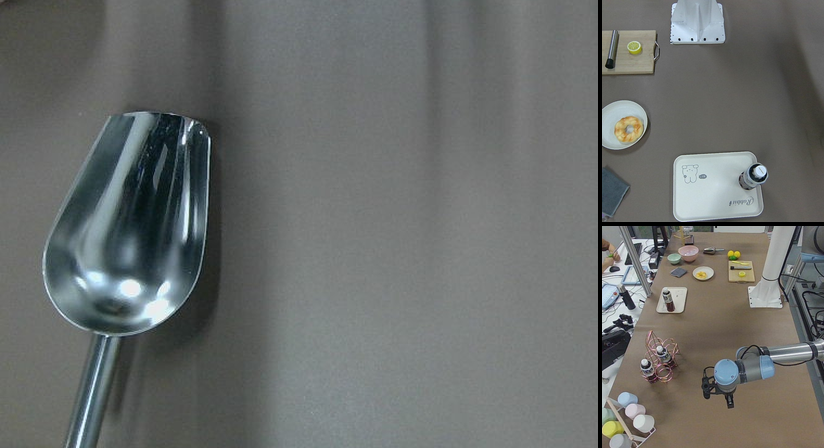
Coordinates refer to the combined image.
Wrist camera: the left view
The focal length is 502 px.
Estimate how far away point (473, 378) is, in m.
0.31
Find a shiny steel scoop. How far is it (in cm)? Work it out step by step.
Position in the image: (128, 220)
Edges: (44, 249), (178, 310)
Span in the image = sqrt((178 - 44)^2 + (310 - 249)^2) = 147 px
Actual span ≈ 7.9 cm
Distance = focal length * actual span / span in the image = 502 * 7.9 / 147 = 27.0 cm
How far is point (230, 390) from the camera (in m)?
0.31
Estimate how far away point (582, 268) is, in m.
0.31
